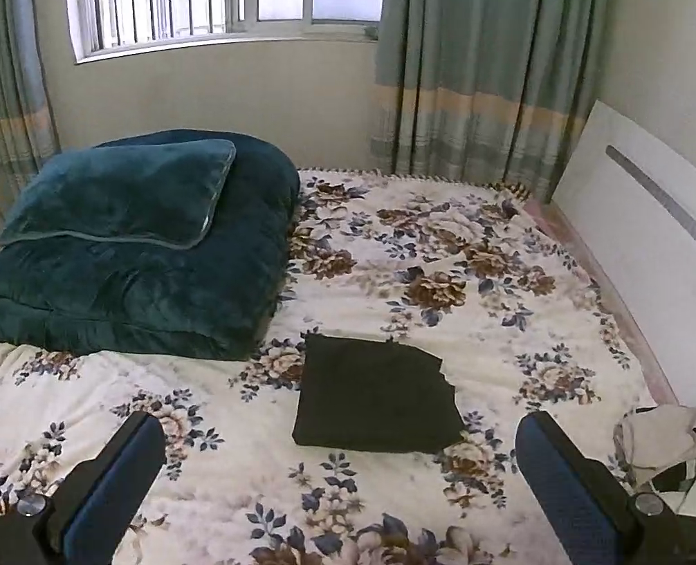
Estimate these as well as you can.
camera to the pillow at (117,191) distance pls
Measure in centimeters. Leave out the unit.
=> 101.3
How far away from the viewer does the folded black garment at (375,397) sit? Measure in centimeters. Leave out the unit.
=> 83.4
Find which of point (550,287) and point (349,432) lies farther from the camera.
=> point (550,287)
